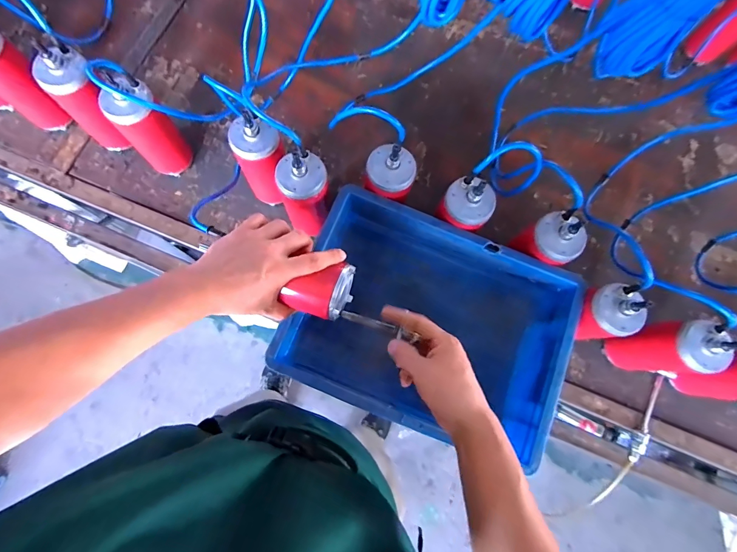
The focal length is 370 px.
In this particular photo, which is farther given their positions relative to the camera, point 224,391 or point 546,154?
point 224,391

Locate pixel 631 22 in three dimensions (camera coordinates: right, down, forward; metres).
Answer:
(0.282, -0.273, 0.393)

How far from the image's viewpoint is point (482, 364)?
0.621 metres

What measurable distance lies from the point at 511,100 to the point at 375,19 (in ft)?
1.139

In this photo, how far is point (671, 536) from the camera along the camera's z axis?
1.279 metres

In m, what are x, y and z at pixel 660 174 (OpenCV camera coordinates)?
(0.600, -0.209, 0.753)

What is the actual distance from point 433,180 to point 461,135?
132mm

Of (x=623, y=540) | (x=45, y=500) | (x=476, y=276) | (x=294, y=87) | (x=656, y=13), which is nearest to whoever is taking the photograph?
(x=45, y=500)

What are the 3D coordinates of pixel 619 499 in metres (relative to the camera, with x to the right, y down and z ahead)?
(0.870, 0.776, 1.271)

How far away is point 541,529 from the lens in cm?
34.2

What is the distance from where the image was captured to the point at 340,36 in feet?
2.494

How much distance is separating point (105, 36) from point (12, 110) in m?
0.229

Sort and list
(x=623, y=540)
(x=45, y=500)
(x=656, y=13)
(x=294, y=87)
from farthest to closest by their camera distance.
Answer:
(x=623, y=540)
(x=294, y=87)
(x=656, y=13)
(x=45, y=500)

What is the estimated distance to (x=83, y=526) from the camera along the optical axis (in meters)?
0.219

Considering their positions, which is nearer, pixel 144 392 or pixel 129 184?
pixel 129 184

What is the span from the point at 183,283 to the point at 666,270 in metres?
0.862

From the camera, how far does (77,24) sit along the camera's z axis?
80.1cm

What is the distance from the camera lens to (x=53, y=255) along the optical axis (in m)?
1.471

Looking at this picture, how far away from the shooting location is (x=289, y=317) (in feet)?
1.670

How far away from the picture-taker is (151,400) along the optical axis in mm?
1334

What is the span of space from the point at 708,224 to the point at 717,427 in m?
0.390

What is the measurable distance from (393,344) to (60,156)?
0.736 m

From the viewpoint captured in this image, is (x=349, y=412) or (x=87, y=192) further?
(x=349, y=412)
